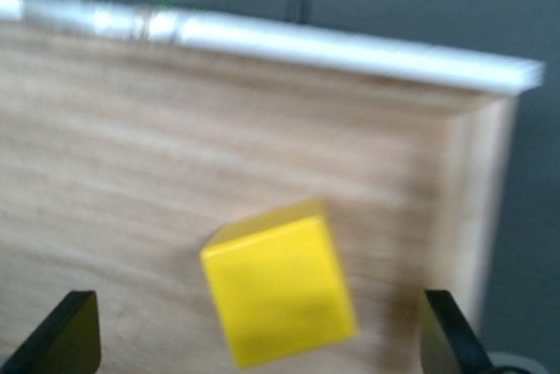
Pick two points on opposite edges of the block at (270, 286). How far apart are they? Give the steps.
Physical size: about 5.1 cm
Edges: (215, 305), (341, 264)
Size in pixels = sqrt((341 - 215)^2 + (305 - 264)^2) = 133 px
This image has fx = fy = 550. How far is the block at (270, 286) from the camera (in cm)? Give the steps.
Depth = focal length * physical size / size in pixels = 550 * 5.1 / 133 = 21.1 cm
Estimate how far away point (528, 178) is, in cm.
35.4
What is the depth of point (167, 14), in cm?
18.8
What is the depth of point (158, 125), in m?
0.257
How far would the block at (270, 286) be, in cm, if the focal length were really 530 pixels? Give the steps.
Depth = focal length * physical size / size in pixels = 530 * 5.1 / 133 = 20.3 cm
